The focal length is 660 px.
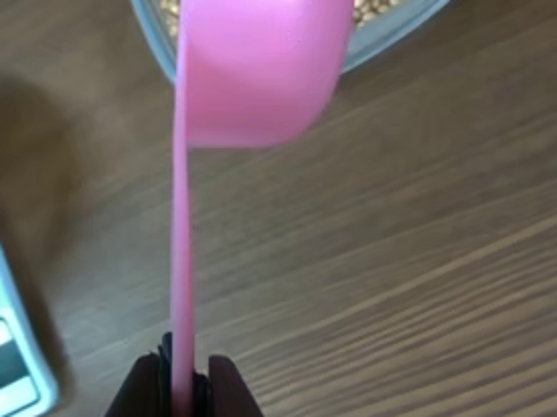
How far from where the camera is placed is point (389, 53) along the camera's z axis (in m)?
0.363

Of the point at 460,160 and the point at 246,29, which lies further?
the point at 460,160

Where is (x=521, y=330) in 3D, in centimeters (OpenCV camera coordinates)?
(11.6, 5.8, 34.4)

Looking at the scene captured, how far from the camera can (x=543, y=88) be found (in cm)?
34.6

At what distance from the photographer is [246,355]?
37.3cm

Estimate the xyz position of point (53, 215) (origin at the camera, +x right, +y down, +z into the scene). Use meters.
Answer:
(-0.143, 0.005, 0.403)

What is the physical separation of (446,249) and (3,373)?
263 millimetres

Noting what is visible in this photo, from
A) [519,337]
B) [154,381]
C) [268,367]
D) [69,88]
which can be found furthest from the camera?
[69,88]

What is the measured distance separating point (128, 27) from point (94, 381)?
0.716 feet

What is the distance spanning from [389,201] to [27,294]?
0.228 metres

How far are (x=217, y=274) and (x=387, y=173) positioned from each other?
10.9 centimetres

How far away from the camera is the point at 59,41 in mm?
408

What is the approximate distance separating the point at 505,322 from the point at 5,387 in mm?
281

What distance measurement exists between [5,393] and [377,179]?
0.252 m

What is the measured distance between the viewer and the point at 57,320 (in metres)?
0.398

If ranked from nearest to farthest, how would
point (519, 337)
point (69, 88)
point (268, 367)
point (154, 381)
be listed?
point (154, 381)
point (519, 337)
point (268, 367)
point (69, 88)

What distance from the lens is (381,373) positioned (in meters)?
0.357

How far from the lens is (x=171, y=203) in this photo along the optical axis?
38.6 cm

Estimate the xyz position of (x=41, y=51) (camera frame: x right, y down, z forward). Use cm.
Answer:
(-15.7, -10.3, 41.1)

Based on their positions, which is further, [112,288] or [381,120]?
[112,288]

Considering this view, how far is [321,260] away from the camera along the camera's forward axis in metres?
0.366

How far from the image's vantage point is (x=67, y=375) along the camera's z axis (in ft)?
1.296

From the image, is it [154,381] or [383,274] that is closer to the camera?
[154,381]
